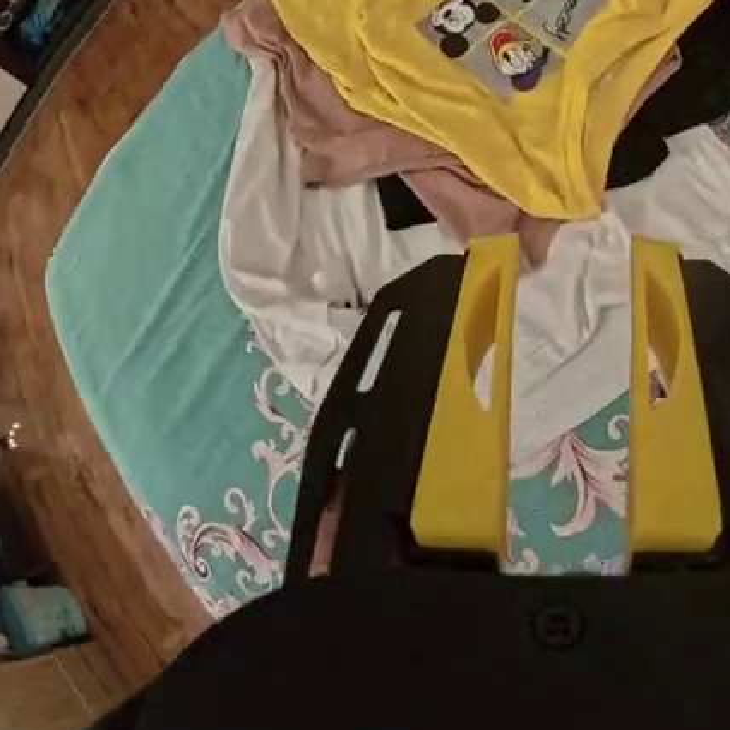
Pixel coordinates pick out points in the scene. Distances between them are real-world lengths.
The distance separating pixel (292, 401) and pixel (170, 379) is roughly 21.2 centimeters.
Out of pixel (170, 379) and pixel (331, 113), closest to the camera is pixel (331, 113).
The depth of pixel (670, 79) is 37.5 centimeters.
